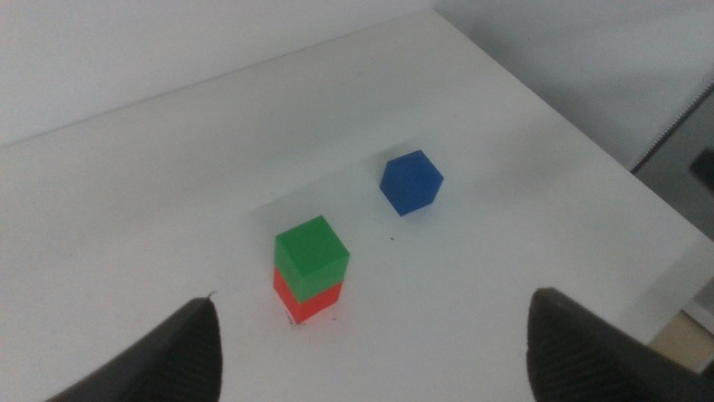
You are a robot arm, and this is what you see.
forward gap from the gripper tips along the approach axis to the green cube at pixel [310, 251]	30 centimetres
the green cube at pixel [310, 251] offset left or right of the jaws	left 5 centimetres
